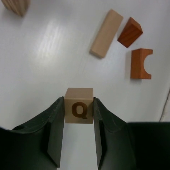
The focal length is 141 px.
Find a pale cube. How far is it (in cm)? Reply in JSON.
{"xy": [79, 110], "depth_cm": 13.9}
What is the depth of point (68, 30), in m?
0.255
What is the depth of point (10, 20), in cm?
22.7
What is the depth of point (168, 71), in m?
0.325
